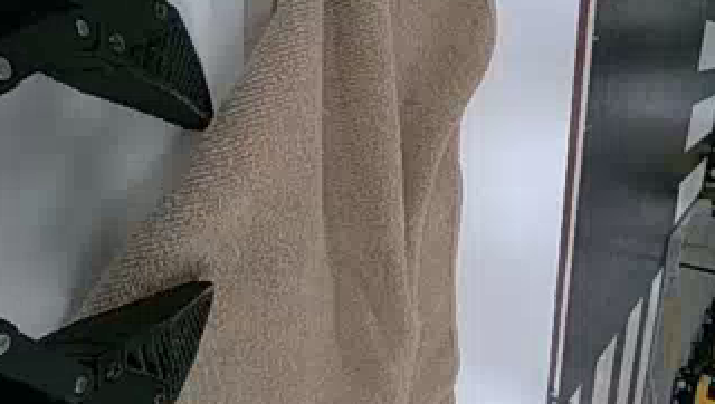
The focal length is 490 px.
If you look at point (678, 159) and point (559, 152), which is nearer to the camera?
point (559, 152)

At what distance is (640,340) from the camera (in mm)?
5230

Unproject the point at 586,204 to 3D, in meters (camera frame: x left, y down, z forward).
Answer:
(-1.558, 0.015, 3.192)

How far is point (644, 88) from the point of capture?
3.740m

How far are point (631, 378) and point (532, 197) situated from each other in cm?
589.6

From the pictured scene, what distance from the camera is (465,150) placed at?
1.190 feet

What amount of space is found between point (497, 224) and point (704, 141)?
7.632 meters

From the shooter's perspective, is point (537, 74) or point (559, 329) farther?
point (559, 329)

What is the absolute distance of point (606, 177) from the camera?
341.5 cm

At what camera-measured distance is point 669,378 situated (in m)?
7.358

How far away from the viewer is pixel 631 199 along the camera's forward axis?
13.275 feet

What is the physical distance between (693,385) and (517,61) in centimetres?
948.4

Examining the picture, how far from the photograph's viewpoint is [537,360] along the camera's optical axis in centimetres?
54.1

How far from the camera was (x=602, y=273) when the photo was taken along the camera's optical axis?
374.2 centimetres

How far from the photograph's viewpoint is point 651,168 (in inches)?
173.08

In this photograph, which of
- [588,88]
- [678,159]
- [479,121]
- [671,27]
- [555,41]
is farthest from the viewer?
[678,159]

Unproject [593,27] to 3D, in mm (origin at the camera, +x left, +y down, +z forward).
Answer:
(-1352, -1000, 2687)

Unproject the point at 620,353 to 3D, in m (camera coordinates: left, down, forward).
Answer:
(-2.606, 1.510, 4.613)

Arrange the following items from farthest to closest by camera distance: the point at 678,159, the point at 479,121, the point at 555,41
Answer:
1. the point at 678,159
2. the point at 555,41
3. the point at 479,121

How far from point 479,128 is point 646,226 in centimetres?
512.0

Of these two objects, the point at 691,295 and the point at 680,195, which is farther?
the point at 691,295

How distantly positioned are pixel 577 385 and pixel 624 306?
1199 mm

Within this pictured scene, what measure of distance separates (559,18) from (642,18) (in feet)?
12.069
